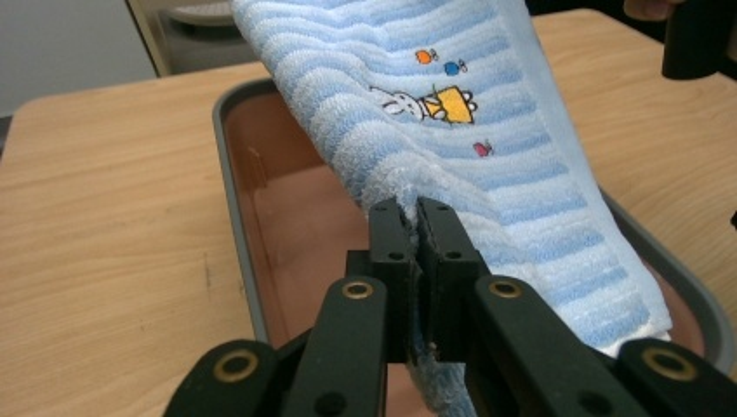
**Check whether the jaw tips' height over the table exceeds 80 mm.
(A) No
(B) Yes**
B

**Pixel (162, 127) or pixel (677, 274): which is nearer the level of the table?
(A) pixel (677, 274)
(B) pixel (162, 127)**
B

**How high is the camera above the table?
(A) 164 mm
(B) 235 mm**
B

